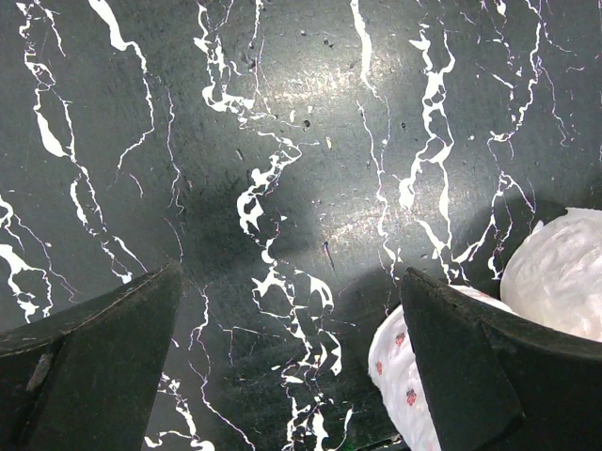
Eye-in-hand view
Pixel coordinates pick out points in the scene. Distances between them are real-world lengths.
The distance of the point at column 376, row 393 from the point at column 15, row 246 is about 10 in.
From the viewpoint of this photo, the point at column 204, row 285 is 10 in away.
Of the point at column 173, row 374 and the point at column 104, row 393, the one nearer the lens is the point at column 104, row 393.
